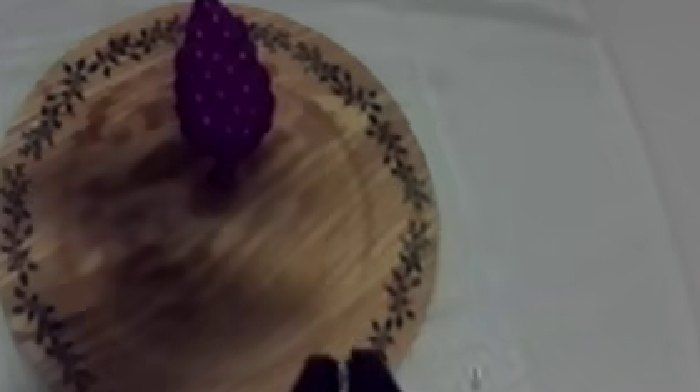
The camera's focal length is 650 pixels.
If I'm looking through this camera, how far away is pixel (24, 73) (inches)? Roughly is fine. approximately 15 inches
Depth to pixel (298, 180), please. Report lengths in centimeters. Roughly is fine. approximately 44 centimeters
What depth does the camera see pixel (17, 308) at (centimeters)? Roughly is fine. approximately 36 centimeters
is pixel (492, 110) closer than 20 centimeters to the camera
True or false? false
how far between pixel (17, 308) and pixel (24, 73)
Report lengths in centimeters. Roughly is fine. approximately 16 centimeters
